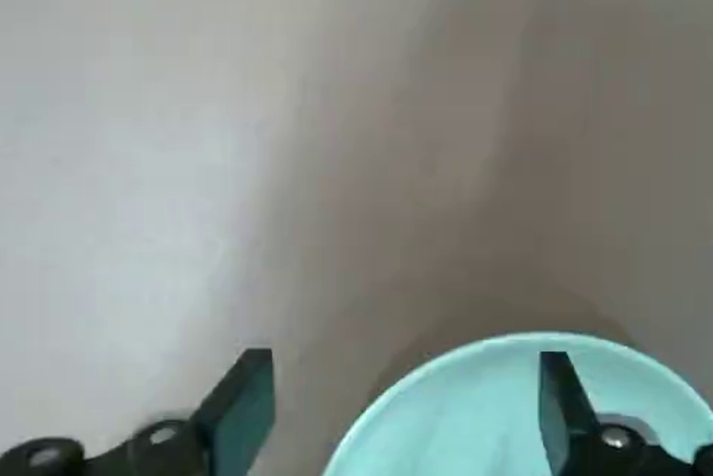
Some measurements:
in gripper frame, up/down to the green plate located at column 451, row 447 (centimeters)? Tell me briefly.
Moving 9.1 centimeters down aligns it.

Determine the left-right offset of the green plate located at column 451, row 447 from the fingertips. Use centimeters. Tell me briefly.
Should be 1.3 centimeters to the right.

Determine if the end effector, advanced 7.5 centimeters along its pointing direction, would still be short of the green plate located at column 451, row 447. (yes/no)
Yes.

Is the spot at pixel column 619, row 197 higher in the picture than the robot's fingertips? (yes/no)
Yes.

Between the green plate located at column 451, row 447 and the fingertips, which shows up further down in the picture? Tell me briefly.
In the picture, the green plate located at column 451, row 447 appears further down.

